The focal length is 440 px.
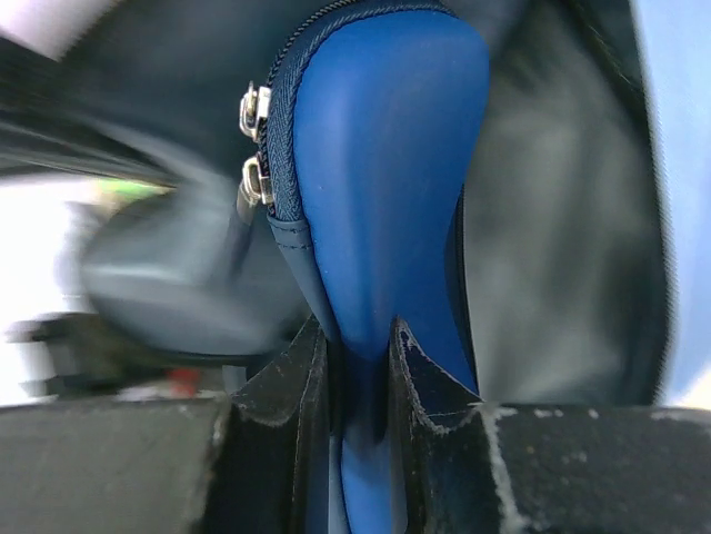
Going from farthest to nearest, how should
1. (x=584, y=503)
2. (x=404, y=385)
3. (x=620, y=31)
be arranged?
(x=620, y=31), (x=404, y=385), (x=584, y=503)

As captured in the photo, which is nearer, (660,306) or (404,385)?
(404,385)

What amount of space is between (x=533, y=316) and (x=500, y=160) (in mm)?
92

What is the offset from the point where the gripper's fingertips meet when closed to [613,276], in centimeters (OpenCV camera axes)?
(13.3, -1.7, 7.9)

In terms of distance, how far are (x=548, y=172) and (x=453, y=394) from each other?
19.8 cm

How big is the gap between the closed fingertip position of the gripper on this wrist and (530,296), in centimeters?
14.2

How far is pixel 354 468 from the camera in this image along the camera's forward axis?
12.0 cm

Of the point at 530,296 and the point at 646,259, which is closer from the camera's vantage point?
the point at 646,259

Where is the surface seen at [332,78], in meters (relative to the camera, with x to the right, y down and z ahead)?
(-0.006, -0.039, 0.086)

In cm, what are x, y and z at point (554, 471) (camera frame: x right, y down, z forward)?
(1.3, 1.4, 3.1)

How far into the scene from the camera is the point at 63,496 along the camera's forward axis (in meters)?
0.030

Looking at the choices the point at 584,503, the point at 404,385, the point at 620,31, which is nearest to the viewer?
the point at 584,503

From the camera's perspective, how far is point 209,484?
0.030 m

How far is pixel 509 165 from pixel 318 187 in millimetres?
189

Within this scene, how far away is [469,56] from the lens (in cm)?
11.0

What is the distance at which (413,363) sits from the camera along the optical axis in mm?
99

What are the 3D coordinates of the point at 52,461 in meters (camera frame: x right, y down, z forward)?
(-0.022, 0.013, 0.031)

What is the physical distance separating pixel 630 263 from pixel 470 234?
3.41 inches

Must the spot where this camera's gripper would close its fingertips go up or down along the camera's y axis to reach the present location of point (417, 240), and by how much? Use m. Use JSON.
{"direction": "up", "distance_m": 0.027}

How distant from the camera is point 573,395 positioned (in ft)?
0.795

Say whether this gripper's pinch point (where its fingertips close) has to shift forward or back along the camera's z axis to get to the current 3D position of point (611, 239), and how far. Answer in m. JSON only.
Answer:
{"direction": "forward", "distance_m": 0.079}

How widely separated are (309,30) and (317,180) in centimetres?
3.2

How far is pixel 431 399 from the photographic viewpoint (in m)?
0.079

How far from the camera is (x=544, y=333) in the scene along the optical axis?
9.82 inches

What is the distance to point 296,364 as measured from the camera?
0.097 metres

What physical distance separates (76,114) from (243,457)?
0.101 m

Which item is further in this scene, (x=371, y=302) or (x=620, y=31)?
(x=620, y=31)
